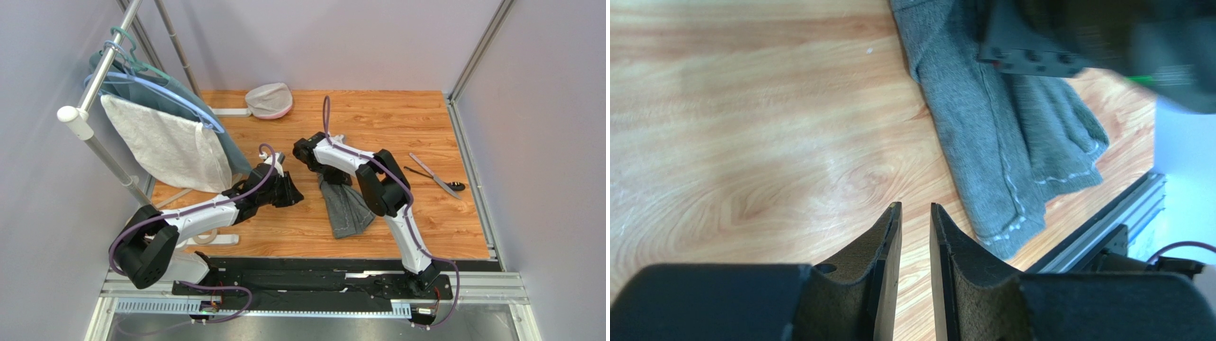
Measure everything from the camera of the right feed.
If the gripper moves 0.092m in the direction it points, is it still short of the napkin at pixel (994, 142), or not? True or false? True
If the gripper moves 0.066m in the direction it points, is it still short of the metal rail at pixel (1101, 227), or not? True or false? True
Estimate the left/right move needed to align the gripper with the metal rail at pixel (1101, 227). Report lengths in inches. Best guess: 10.9in to the right.
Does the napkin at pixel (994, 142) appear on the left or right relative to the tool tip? right
